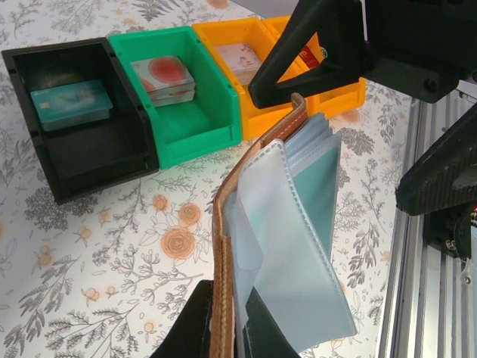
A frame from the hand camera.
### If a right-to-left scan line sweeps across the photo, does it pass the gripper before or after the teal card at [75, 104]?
Before.

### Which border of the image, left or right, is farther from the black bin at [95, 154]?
Right.

